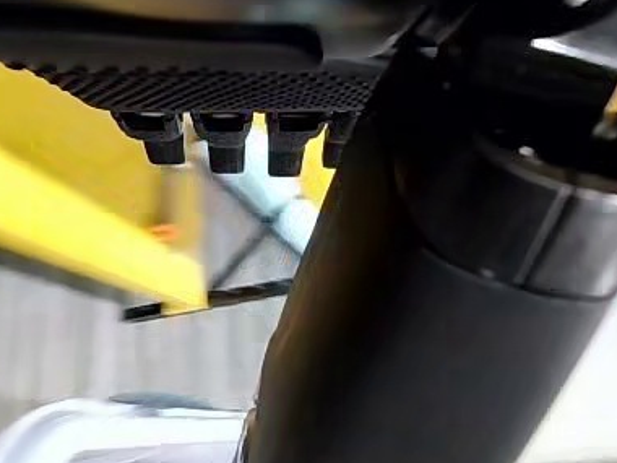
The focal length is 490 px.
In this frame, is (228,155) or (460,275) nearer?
(460,275)

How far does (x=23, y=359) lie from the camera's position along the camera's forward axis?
0.733 m

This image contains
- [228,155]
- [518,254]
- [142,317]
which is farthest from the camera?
[142,317]

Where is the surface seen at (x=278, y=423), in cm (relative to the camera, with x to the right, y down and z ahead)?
(-0.4, 2.7, 7.0)

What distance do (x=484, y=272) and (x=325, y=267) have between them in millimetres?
19

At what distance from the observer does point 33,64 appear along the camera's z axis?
6.0 cm

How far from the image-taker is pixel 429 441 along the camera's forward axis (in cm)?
6.4

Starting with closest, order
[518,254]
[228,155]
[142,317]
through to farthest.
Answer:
[518,254]
[228,155]
[142,317]

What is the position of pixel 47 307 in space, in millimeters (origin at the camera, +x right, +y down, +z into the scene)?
(-435, 128, 792)

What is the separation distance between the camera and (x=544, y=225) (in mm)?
50

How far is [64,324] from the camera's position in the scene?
82.4 centimetres

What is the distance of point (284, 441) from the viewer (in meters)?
0.069

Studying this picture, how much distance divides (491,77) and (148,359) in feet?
3.537

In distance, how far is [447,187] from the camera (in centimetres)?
5.1

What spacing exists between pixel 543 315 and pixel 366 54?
0.112 ft

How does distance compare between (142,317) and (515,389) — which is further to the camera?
(142,317)

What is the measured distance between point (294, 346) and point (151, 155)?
0.369 ft

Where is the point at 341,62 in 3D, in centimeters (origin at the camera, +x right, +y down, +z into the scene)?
(0.4, -2.0, 5.9)

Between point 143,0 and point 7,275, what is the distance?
2.686 feet

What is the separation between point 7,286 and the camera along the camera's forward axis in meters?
0.725

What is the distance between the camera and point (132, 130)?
0.125 metres

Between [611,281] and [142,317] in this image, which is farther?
[142,317]

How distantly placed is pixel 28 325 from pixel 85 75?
81.8 centimetres
